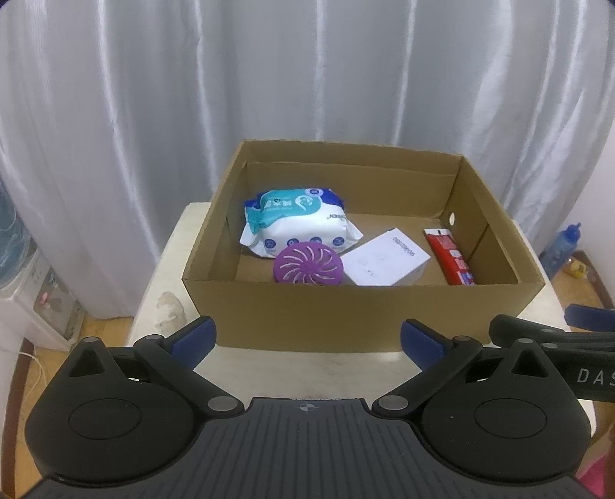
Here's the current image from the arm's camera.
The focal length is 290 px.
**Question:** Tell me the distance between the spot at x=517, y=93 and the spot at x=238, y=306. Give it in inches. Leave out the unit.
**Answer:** 22.9

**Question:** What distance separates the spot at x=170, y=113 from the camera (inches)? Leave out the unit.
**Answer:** 16.2

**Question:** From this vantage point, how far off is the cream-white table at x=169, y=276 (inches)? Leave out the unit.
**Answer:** 12.7

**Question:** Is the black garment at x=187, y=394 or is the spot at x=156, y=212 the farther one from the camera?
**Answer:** can't see any black garment

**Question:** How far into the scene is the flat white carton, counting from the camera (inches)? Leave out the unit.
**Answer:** 11.5

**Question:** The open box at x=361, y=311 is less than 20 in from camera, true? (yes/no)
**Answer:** yes

